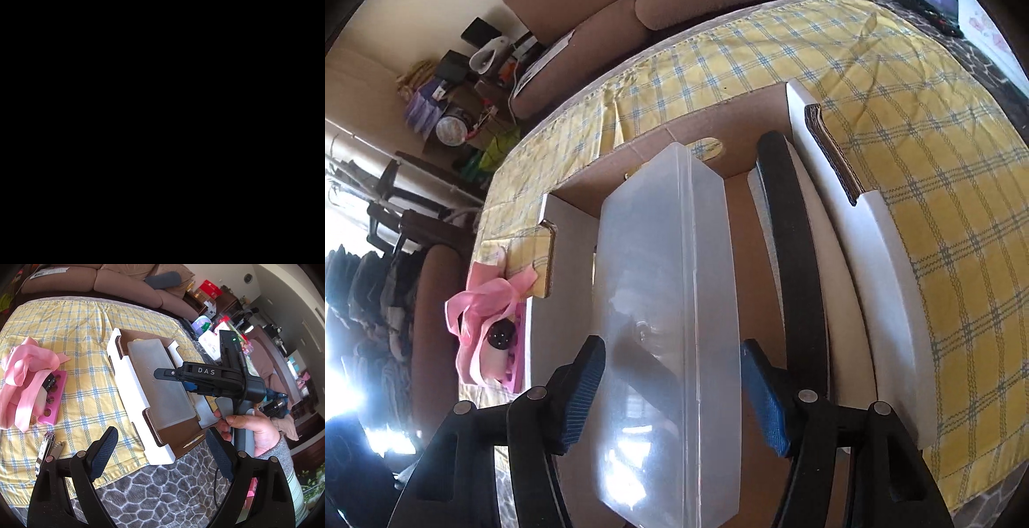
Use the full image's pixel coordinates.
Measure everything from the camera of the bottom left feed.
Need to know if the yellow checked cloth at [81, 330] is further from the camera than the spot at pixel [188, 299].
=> nope
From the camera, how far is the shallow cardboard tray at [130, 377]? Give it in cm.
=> 17.2
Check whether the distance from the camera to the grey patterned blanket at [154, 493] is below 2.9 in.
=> nope
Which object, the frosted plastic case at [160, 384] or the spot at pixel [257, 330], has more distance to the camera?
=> spot at pixel [257, 330]
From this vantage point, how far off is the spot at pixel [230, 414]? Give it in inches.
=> 6.5
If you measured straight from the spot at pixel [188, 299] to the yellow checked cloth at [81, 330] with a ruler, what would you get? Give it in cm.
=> 169.0
